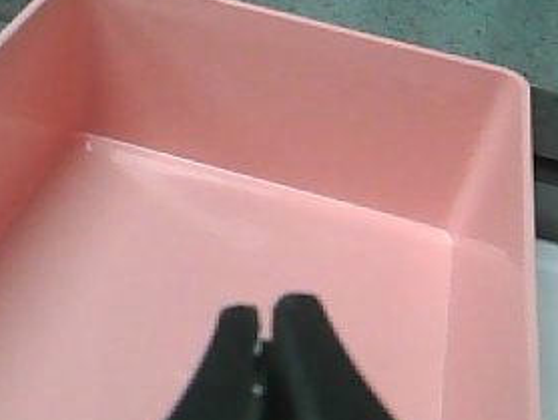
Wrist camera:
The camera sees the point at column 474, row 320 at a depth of 17 in.
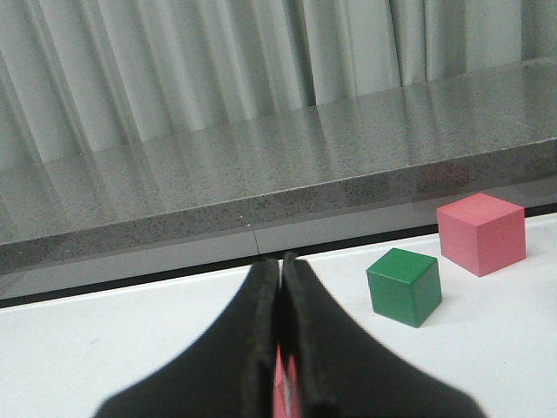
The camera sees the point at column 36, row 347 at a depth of 20 in.
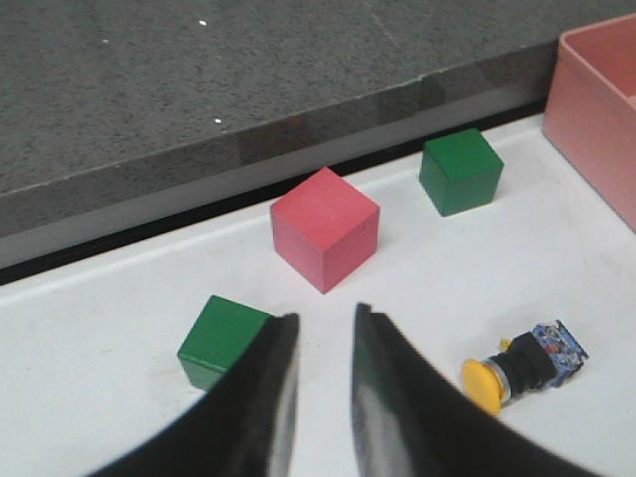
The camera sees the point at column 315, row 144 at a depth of 19 in.
